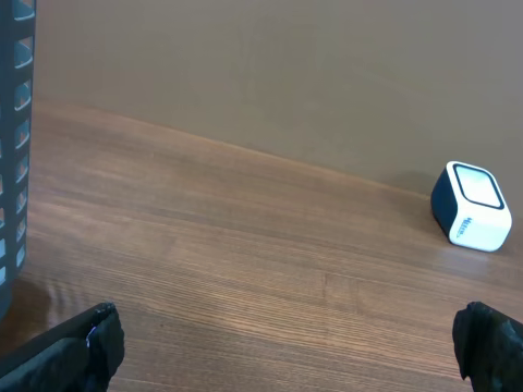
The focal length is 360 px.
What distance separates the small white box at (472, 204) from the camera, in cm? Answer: about 50.5 cm
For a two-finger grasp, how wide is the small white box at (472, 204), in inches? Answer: about 4.8 in
